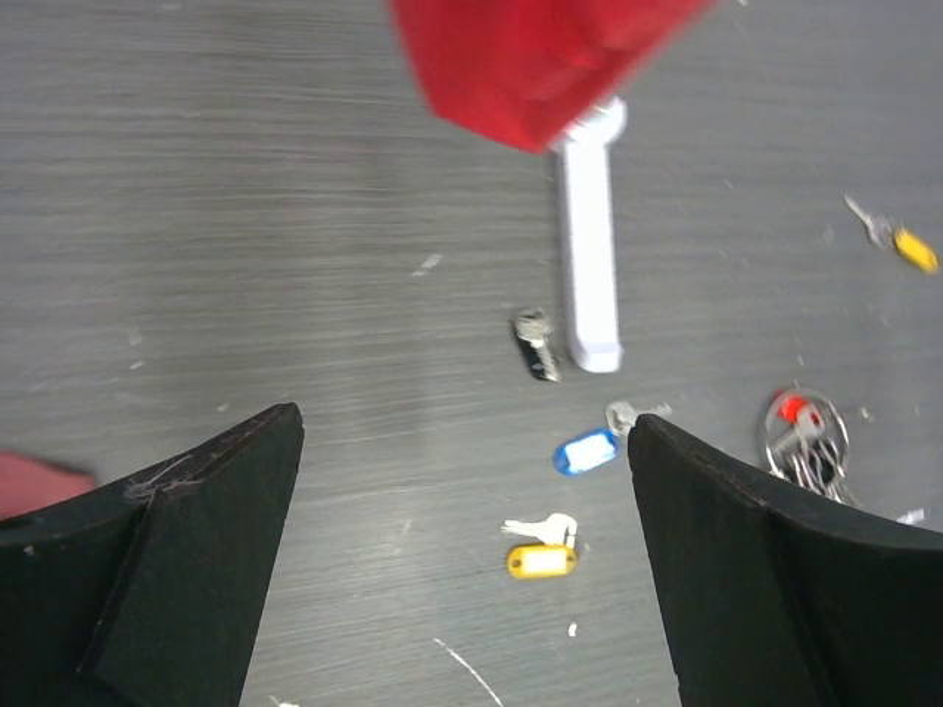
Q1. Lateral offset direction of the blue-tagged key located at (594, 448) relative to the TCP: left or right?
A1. Right.

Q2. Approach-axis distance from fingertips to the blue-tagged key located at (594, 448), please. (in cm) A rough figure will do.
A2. 13 cm.

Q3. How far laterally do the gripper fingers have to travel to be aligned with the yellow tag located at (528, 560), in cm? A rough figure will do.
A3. 4 cm right.

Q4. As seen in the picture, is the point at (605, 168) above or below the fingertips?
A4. Above.

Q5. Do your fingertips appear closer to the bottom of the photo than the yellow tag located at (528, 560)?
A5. No.

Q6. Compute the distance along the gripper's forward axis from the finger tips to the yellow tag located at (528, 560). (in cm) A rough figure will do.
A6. 6 cm.

